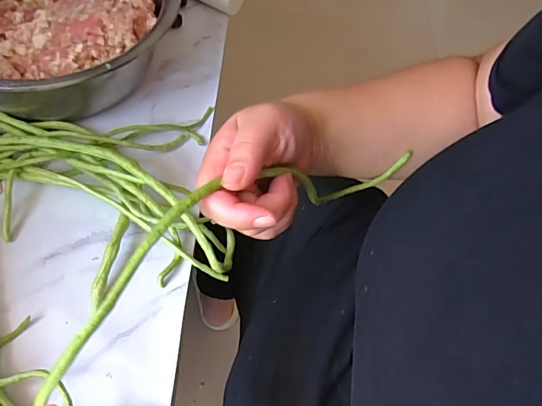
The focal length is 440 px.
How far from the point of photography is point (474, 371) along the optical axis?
0.176 meters

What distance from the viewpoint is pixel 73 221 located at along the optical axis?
437 mm

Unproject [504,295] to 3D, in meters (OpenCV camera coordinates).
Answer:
(0.091, 0.038, 0.186)

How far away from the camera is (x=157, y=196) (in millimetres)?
437

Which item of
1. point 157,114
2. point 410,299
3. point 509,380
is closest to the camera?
point 509,380

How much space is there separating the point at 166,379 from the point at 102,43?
0.367 metres

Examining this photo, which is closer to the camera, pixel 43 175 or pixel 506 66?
pixel 506 66

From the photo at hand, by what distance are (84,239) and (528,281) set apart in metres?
0.380

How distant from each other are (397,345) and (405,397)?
2.3 centimetres

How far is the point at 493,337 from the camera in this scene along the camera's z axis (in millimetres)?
179

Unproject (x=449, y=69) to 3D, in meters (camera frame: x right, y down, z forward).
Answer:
(0.139, -0.105, 0.385)

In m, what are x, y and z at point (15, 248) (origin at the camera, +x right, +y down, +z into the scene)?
(-0.261, 0.046, 0.413)

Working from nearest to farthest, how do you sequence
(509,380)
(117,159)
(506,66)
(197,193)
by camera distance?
(509,380) < (197,193) < (506,66) < (117,159)

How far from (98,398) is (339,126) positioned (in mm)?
293

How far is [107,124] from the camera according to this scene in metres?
0.519

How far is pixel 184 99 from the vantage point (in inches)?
22.08

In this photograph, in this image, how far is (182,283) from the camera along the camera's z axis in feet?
1.360

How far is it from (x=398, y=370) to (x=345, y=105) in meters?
0.205

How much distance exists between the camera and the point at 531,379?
0.540ft

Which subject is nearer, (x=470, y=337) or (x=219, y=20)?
(x=470, y=337)

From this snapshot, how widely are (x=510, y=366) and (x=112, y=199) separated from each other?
1.233 ft

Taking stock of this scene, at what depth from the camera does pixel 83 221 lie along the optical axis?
438 millimetres

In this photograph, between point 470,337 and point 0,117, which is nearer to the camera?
point 470,337
